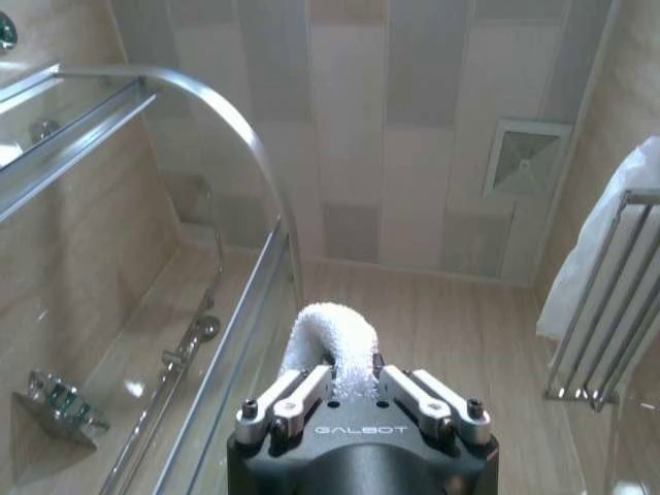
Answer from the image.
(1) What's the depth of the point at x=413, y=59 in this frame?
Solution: 1.35 m
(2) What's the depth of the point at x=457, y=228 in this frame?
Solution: 1.64 m
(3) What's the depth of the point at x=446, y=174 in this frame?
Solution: 1.54 m
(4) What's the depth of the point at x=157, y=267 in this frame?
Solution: 1.87 m
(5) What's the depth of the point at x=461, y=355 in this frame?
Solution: 1.48 m
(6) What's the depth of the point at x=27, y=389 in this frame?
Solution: 1.21 m
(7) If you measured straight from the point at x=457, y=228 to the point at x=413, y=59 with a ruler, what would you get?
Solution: 0.64 m
